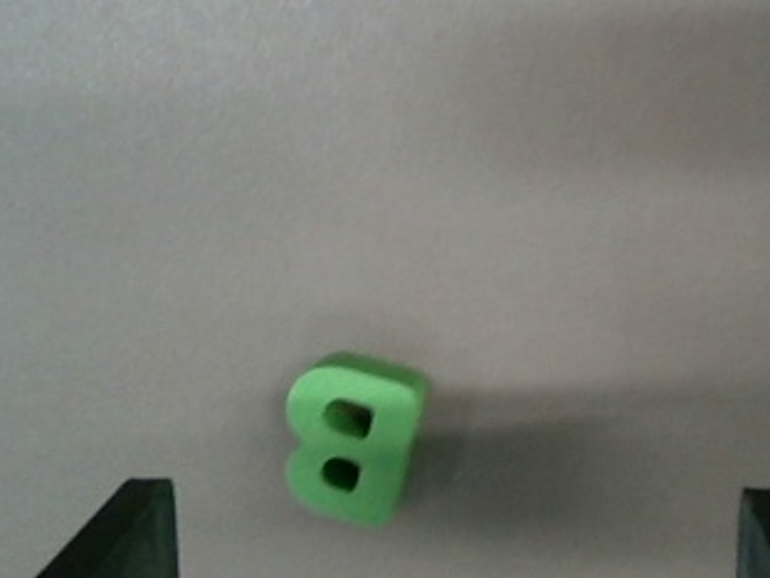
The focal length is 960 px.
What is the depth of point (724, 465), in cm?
18.9
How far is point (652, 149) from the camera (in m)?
0.180
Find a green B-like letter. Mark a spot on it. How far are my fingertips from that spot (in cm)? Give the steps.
Where the fingertips would meet: pixel (458, 533), depth ≈ 16.4 cm
Green B-like letter: pixel (354, 413), depth ≈ 19.5 cm
Forward = object depth − fingertip depth = 19.5 − 16.4 = 3.1 cm
Right of the fingertips ≈ -2.3 cm
Down from the fingertips ≈ -1.3 cm
Total distance = √(forward² + right² + down²) = √(3.1² + (-2.3)² + (-1.3)²) = 4.1 cm
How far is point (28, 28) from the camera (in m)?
0.189
